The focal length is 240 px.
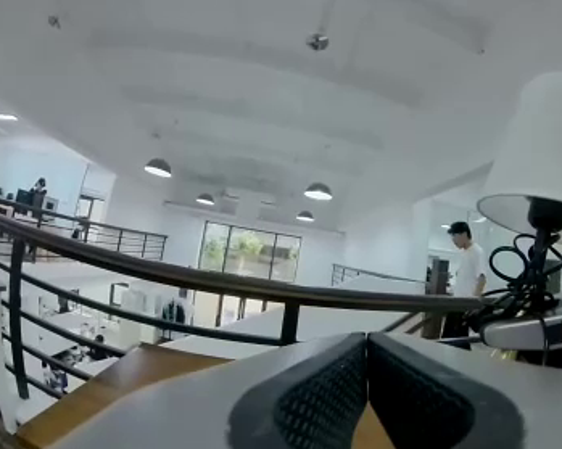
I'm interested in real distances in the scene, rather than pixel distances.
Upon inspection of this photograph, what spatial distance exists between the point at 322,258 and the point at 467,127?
18.755ft

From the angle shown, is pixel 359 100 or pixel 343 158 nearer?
pixel 359 100

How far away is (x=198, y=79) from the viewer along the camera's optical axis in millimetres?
3709

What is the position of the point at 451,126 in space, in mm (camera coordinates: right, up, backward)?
(1807, 1117, -2095)

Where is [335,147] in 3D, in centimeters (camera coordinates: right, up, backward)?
(102.8, 154.5, -461.5)

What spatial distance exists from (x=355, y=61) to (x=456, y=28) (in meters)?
1.303

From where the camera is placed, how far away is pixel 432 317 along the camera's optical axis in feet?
7.111

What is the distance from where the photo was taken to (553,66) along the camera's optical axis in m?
0.793

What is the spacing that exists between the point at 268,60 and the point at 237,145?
2.610 metres

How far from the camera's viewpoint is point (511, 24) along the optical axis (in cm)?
111.9

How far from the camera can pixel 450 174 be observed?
6.852 ft

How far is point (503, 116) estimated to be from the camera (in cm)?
132.9

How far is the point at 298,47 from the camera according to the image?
266.2cm

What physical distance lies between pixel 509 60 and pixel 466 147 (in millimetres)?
935

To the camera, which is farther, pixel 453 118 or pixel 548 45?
pixel 453 118

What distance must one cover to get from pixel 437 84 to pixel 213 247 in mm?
7174

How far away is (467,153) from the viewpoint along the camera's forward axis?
5.873 feet

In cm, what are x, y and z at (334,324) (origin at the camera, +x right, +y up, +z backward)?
(48.7, -100.6, -230.8)

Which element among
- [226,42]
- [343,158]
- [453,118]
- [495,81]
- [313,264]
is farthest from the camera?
[313,264]

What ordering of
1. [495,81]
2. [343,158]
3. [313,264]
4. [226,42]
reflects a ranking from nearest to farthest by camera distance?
[495,81] → [226,42] → [343,158] → [313,264]

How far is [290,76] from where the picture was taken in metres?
3.192

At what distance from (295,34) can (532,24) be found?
2.470 meters

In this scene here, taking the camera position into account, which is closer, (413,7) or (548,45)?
(548,45)
